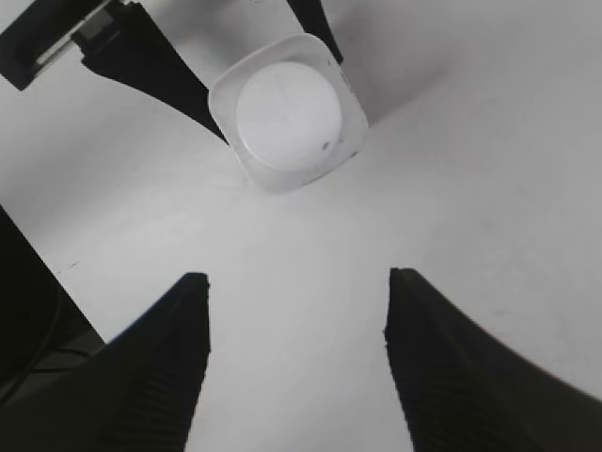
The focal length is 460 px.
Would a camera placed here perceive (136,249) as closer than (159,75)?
No

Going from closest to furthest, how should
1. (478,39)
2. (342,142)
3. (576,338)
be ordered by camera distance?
(342,142) < (478,39) < (576,338)

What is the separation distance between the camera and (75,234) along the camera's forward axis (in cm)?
29.6

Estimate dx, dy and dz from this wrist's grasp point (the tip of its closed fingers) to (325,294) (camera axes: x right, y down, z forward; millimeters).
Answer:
(16, 29, 173)

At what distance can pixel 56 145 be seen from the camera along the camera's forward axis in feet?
0.941

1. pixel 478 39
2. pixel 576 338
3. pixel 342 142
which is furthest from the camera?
pixel 576 338

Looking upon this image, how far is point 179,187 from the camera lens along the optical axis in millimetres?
287

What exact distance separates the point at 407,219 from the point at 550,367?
133 mm

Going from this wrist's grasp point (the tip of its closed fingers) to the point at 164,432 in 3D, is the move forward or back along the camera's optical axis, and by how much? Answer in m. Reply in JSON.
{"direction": "back", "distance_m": 0.035}

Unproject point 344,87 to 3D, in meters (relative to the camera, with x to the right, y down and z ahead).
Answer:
(0.016, -0.047, 0.179)

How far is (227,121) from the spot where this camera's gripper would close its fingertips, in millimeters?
92

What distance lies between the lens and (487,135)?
0.891 feet

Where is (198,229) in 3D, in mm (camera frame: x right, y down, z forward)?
(-66, 13, 291)

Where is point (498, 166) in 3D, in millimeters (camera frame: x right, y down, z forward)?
(115, -25, 274)

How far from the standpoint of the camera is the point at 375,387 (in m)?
0.303

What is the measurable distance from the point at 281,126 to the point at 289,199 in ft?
0.416

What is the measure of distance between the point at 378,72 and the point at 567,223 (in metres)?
0.144

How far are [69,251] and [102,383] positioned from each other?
10.05 inches

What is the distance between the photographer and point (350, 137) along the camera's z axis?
0.175m

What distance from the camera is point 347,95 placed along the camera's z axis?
0.582 feet

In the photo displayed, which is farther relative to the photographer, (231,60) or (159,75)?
(231,60)

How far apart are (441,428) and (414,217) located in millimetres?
206

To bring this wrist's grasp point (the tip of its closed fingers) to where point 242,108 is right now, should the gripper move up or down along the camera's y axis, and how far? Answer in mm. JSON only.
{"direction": "up", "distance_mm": 60}

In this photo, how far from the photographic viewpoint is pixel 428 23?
0.861 feet

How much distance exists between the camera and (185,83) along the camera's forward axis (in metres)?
0.184

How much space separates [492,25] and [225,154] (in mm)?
170

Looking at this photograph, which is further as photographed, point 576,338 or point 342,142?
point 576,338
